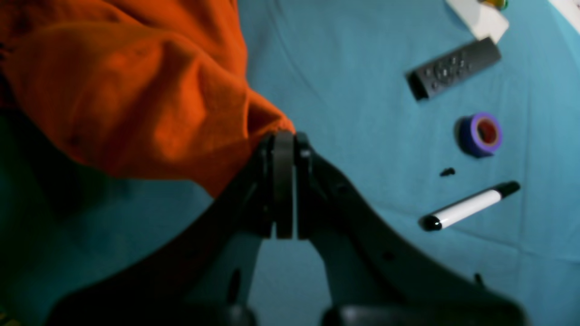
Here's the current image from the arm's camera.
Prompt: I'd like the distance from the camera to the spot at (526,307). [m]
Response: The camera is 0.313 metres from the spot at (526,307).

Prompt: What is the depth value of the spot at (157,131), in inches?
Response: The depth is 4.7 inches.

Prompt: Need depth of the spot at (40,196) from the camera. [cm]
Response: Its depth is about 17.7 centimetres.

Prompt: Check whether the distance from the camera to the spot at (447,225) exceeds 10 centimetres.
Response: yes

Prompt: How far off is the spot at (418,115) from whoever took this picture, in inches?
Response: That's 11.9 inches.

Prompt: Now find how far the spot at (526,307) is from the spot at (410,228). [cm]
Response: Best guess: 20.8 centimetres.

